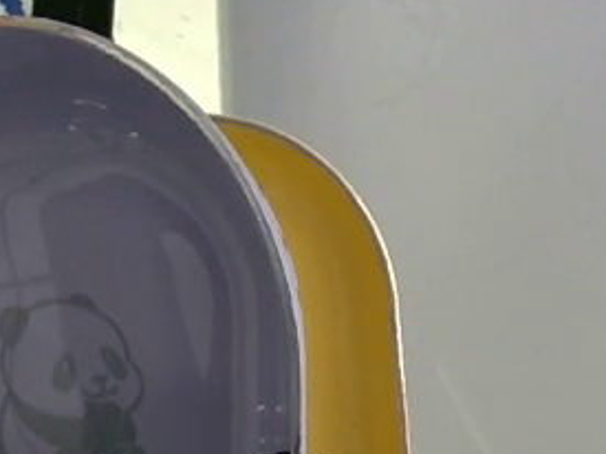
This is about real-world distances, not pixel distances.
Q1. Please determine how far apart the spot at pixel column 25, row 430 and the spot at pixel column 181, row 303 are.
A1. 44 mm.

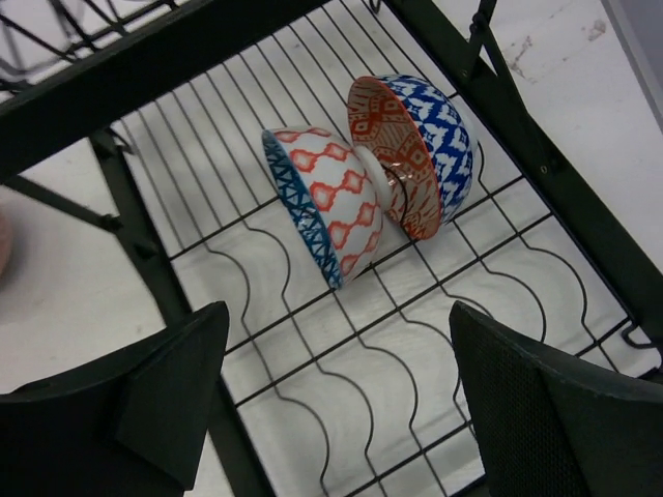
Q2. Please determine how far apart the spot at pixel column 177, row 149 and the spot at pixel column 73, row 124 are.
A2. 276 mm.

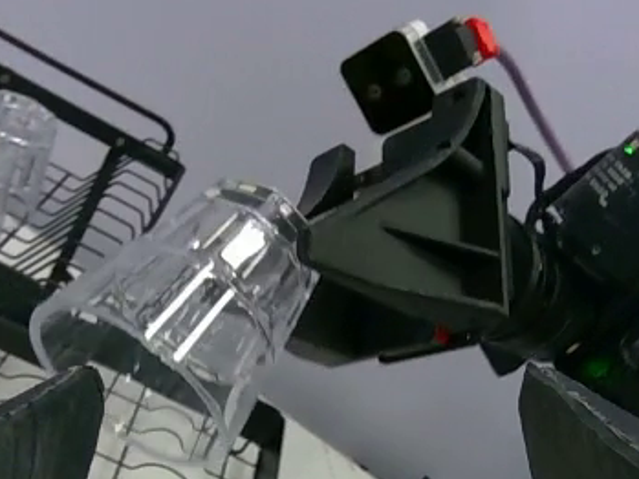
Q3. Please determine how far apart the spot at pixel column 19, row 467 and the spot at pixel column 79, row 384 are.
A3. 29 mm.

